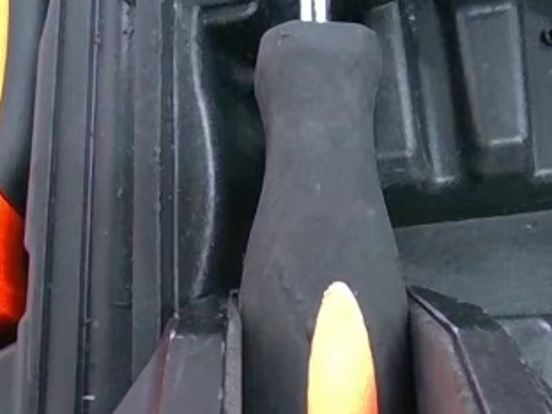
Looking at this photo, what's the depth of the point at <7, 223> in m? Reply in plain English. Maybe 0.109 m.
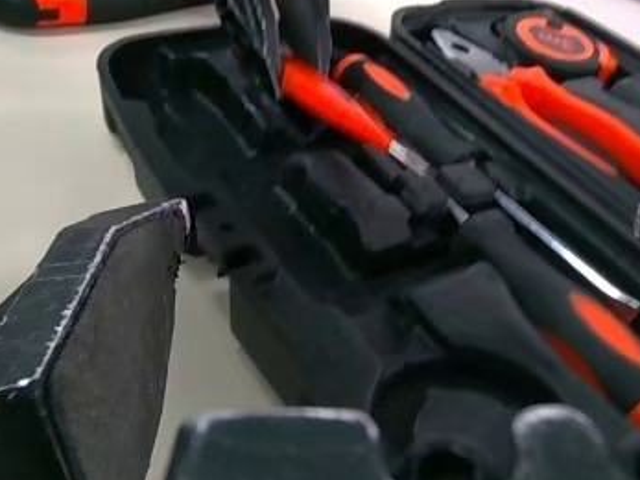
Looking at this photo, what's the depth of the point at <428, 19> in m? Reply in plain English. Maybe 0.388 m.
